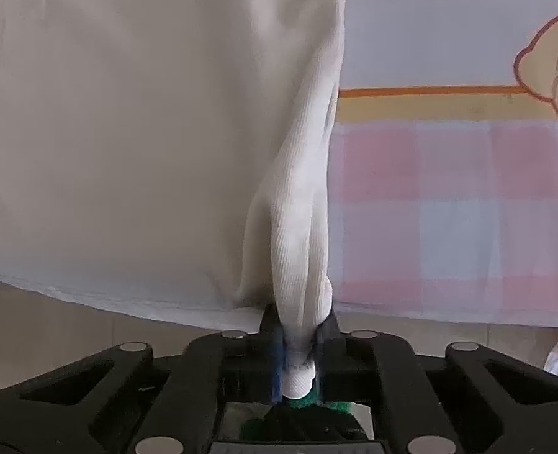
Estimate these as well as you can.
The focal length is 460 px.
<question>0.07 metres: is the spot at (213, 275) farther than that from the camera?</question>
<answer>Yep</answer>
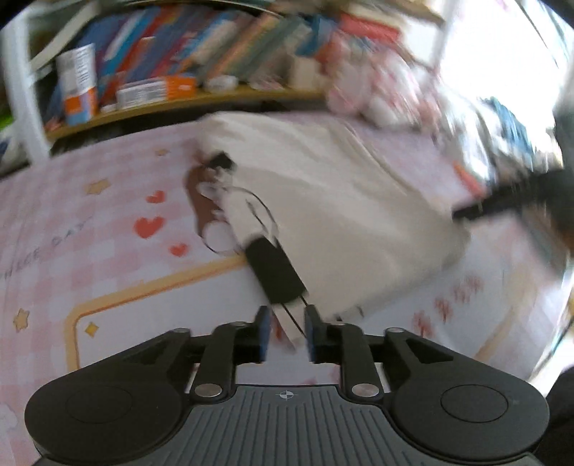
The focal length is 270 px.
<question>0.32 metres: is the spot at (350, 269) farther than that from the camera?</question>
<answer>Nope</answer>
